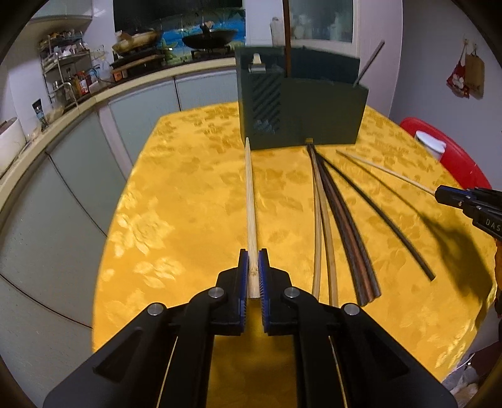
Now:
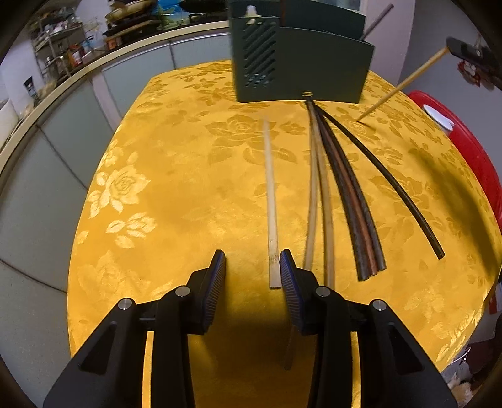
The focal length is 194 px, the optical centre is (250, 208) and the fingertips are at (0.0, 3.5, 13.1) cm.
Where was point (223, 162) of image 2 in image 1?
[239, 212]
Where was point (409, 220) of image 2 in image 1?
[401, 251]
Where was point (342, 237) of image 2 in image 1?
[343, 274]
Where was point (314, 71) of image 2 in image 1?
[315, 118]
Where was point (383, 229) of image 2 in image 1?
[378, 262]
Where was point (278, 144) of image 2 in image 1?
[286, 194]
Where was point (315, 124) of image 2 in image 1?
[317, 170]
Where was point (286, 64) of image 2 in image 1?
[291, 113]
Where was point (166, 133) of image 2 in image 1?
[183, 181]
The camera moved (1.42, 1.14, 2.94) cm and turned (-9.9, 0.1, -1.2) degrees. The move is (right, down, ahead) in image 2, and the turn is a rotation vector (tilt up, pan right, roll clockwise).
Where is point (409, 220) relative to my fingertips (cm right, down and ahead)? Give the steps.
In image 1: (401, 251)
Lens distortion: too large to triangulate
Depth ≈ 14.0 cm
Right of the camera ≈ 15.4 cm
Down from the camera ≈ 1.2 cm
Offset = (right, down, depth) - fingertips = (15.4, 1.2, 14.0) - (0.0, 3.5, 13.1) = (15.4, -2.3, 0.9) cm
Would closing now pinch that exact spot? no
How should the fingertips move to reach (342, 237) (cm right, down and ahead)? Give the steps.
In image 1: (343, 274)
Lens distortion: too large to triangulate
Depth ≈ 13.6 cm
Right of the camera ≈ 7.1 cm
Down from the camera ≈ 2.2 cm
Offset = (right, down, depth) - fingertips = (7.1, 2.2, 13.6) - (0.0, 3.5, 13.1) = (7.1, -1.3, 0.5) cm
Would closing now pinch that exact spot? no
